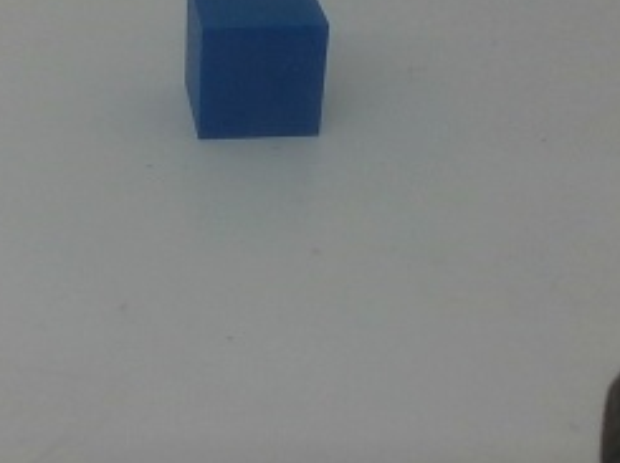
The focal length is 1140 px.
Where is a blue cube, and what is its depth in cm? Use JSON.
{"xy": [256, 21], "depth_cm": 44.5}
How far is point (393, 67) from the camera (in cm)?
53.7
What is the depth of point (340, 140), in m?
0.478
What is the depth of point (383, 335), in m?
0.373
